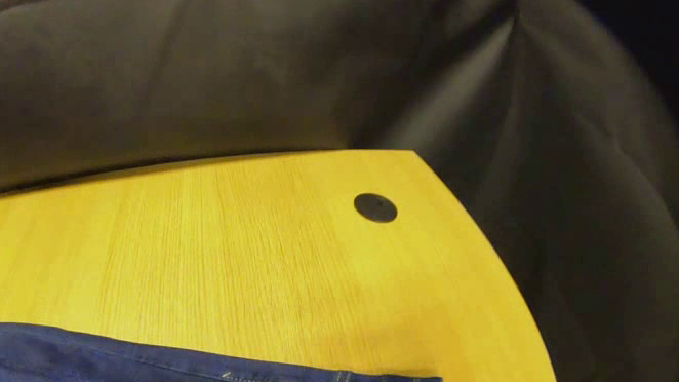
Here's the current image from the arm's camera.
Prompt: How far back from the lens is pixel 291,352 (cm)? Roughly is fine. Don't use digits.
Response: Twenty-three centimetres.

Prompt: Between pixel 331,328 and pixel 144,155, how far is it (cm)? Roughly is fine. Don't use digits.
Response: Thirty-four centimetres.

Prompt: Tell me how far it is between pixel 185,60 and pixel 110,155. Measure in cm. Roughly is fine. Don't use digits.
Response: Eighteen centimetres.

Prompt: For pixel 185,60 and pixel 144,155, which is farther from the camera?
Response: Pixel 144,155.

